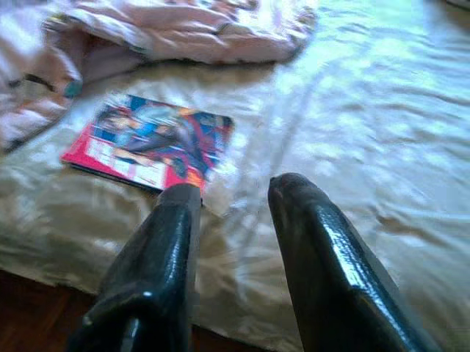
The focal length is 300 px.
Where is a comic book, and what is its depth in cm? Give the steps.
Position in the image: (145, 143)
Edges: (84, 129), (218, 159)
Size in the image = √((218 − 84)² + (159 − 129)²) = 137 px
Physical size ≈ 20.7 cm
Depth = focal length × physical size / size in the image = 300 × 20.7 / 137 = 45.3 cm
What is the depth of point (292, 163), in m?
0.429
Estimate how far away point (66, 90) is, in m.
0.456
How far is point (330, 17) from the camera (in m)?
0.680
